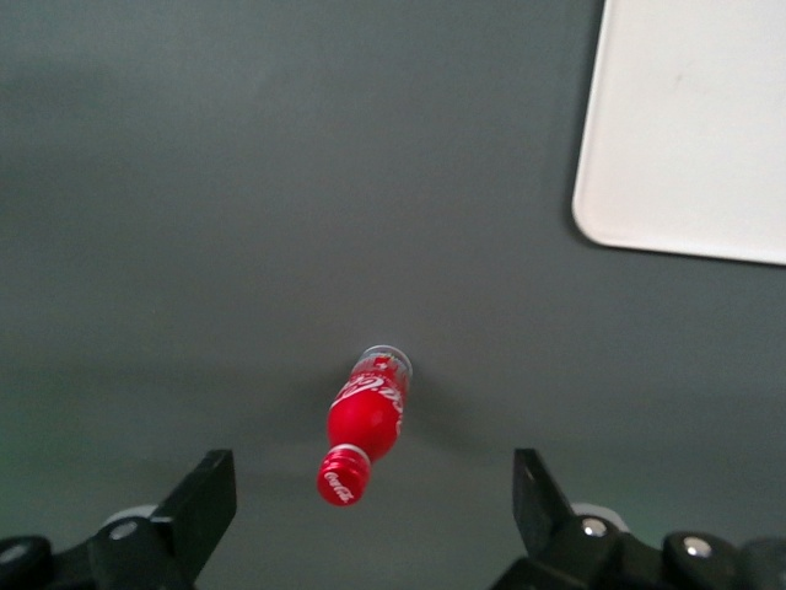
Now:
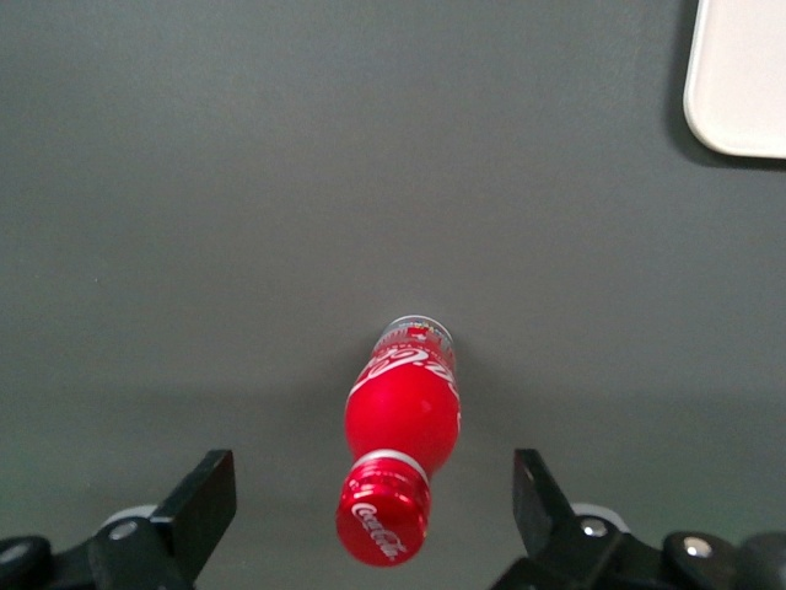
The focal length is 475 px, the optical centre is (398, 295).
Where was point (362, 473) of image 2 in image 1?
[333, 456]
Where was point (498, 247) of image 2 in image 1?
[441, 300]
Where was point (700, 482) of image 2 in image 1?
[585, 469]
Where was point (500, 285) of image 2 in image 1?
[443, 326]
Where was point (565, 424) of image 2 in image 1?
[488, 425]
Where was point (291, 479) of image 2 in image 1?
[292, 457]
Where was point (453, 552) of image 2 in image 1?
[407, 513]
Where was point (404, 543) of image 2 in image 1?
[352, 494]
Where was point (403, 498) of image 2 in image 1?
[354, 471]
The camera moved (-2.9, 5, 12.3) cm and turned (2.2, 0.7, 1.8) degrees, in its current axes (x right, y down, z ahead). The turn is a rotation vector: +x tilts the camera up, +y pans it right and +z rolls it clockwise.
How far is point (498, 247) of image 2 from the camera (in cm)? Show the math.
In image 1: (441, 300)
Lens distortion: small
Without the rotation = (441, 300) rotated by (-2.2, -0.7, -1.8) degrees = (436, 317)
Disparity in y = 317 - 247 = 70 px
Pixels from centre = 317 - 295 = 22 px
Depth = (focal length * move down - pixels from centre * move ahead) / disparity = (475 * 5 - 22 * 12.3) / 70 = (2375 - 270.6) / 70 = 2104.4 / 70 = 30.1 cm
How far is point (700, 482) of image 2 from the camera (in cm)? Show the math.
In image 1: (585, 469)
Lens distortion: small
Without the rotation = (585, 469) rotated by (-2.2, -0.7, -1.8) degrees = (587, 483)
Disparity in x = 587 - 700 = -113 px
Pixels from centre = 587 - 398 = 189 px
Depth = (focal length * move right - pixels from centre * move ahead) / disparity = (475 * (-2.9) - 189 * 12.3) / (-113) = (-1377.5 - 2324.7) / (-113) = -3702.2 / (-113) = 32.8 cm
